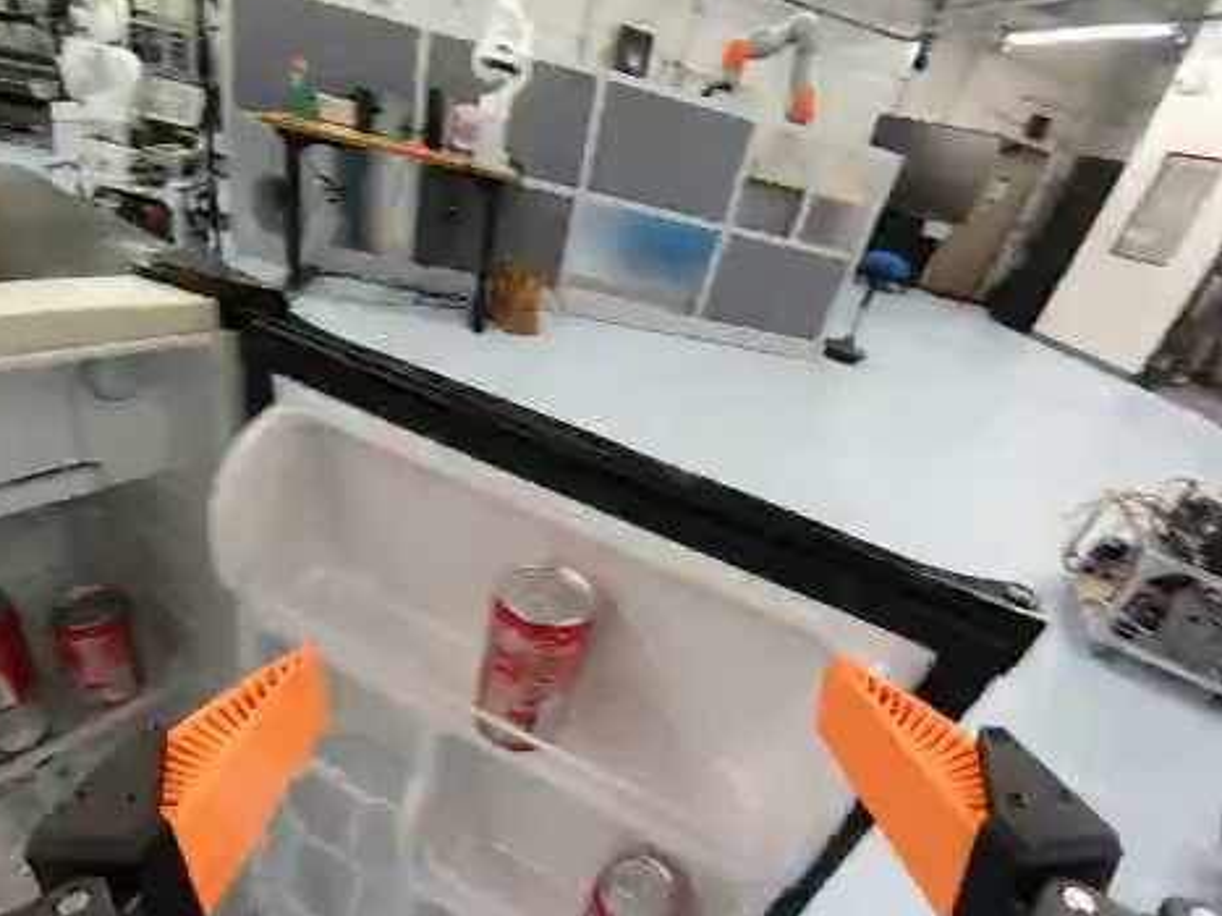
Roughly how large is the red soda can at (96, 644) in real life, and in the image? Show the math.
Physical span ≈ 10.9 cm
Edge pixels: (85, 588), (108, 704)
Span in pixels = sqrt((108 - 85)^2 + (704 - 588)^2) = 118 px
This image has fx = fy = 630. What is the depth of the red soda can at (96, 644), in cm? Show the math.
Depth = focal length * physical span / span in pixels = 630 * 10.9 / 118 = 58.2 cm
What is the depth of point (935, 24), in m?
6.523
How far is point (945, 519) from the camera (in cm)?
239.2
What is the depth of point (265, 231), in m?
3.144
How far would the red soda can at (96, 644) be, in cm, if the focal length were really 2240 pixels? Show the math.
Depth = focal length * physical span / span in pixels = 2240 * 10.9 / 118 = 206.9 cm
